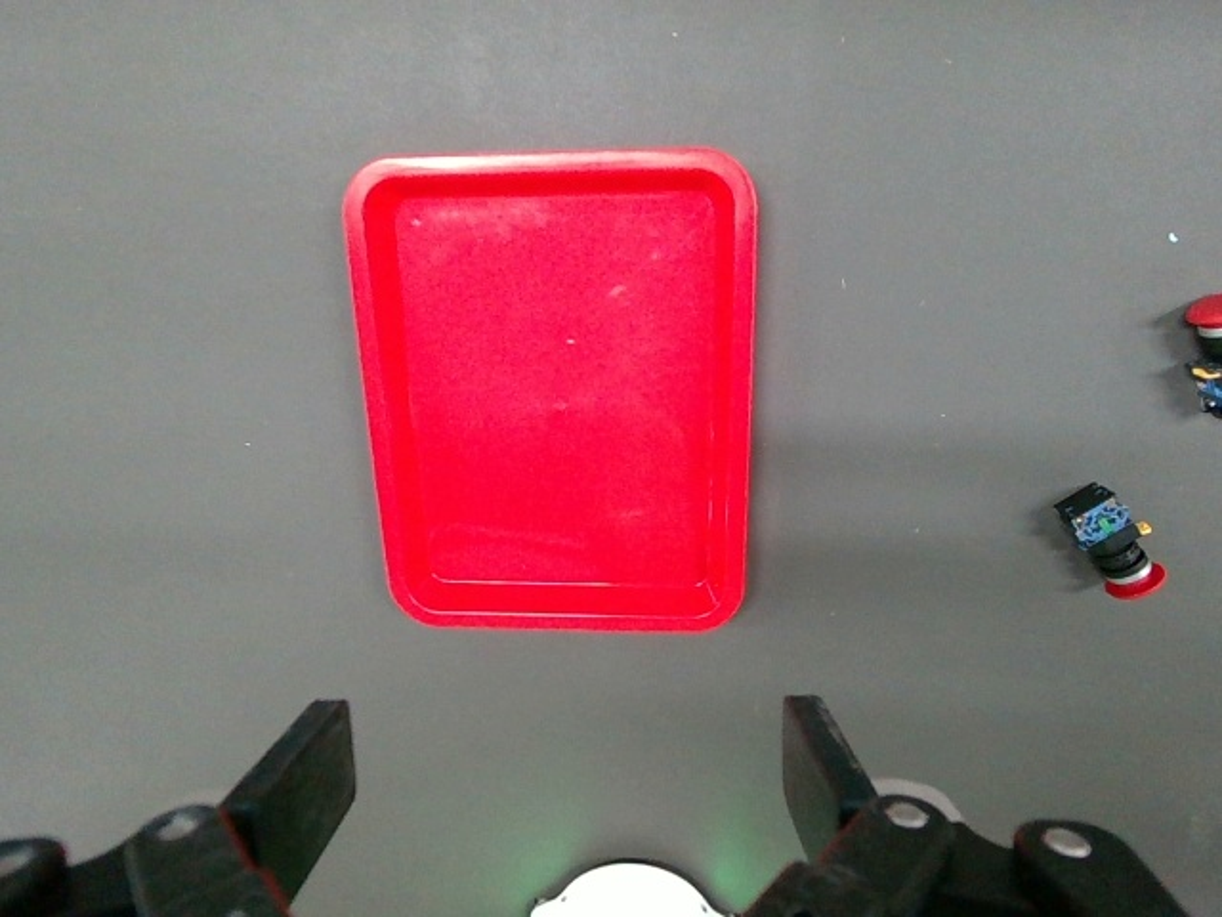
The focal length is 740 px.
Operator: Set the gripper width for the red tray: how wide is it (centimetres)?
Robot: 26.8
